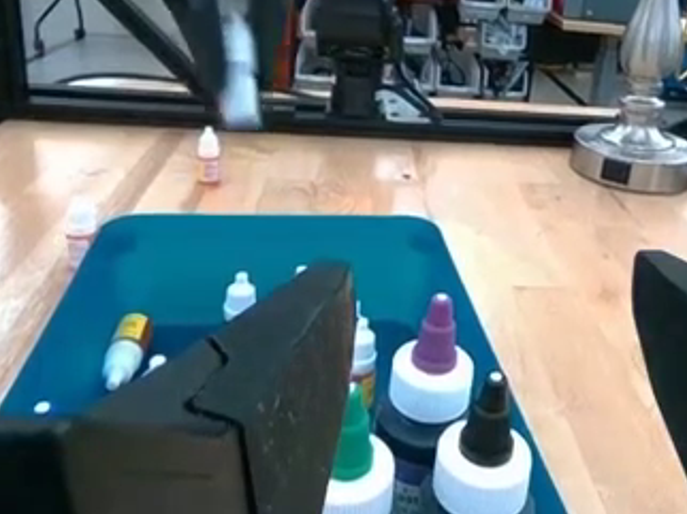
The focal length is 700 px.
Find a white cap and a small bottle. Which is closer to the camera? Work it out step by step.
White cap: pixel (481, 493), depth ≈ 18.9 cm
Small bottle: pixel (124, 350), depth ≈ 35.0 cm
Compare the depths: 18.9 < 35.0
Closer to the camera: white cap
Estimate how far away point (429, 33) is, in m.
2.330
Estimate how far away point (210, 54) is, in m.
0.282
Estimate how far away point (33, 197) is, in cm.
55.3
